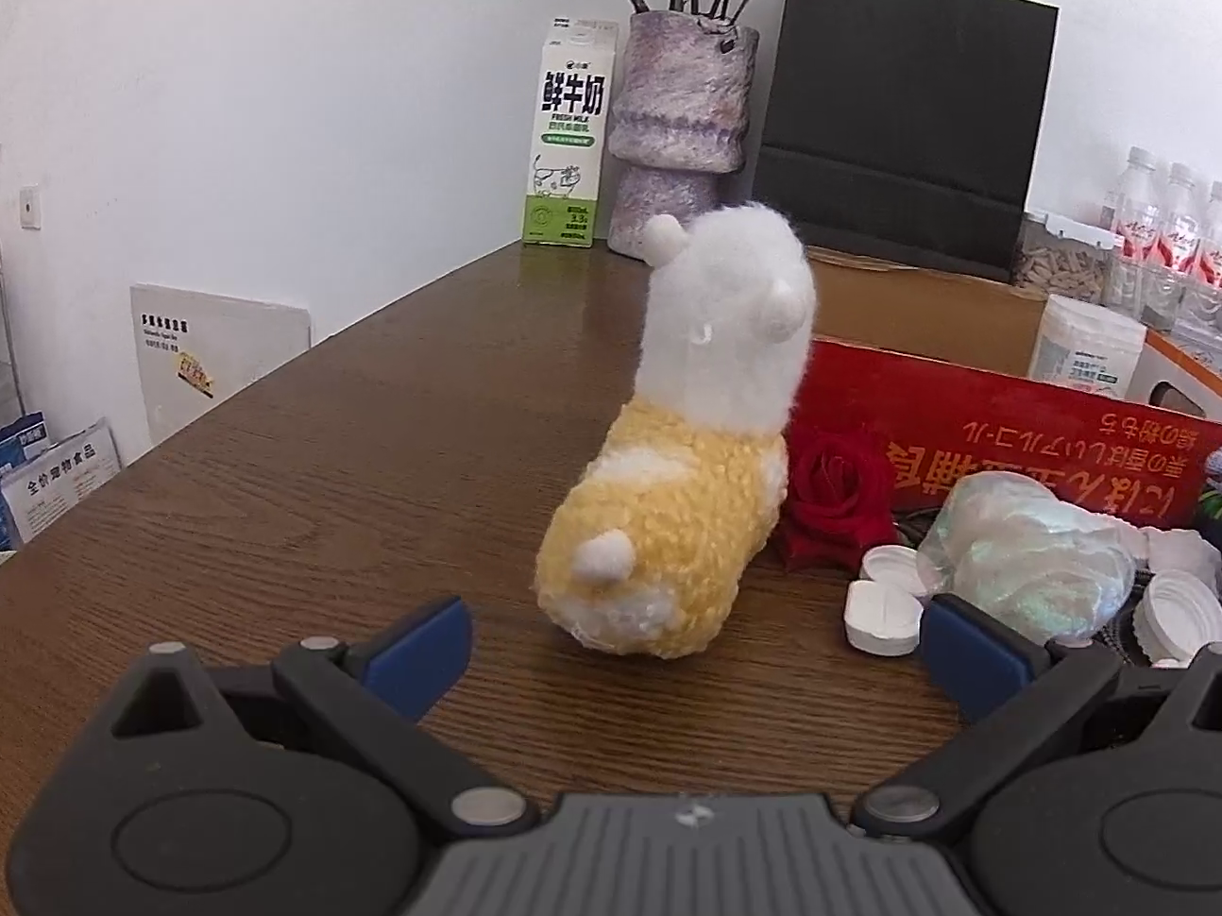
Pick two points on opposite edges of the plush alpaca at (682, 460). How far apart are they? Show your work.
True size ≈ 13.0 cm
Edge pixels: (619, 652), (765, 208)
Size in pixels = √((765 - 619)² + (652 - 208)²) = 467 px
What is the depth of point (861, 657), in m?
0.209
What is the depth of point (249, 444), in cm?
26.5
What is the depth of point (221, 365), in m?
0.904
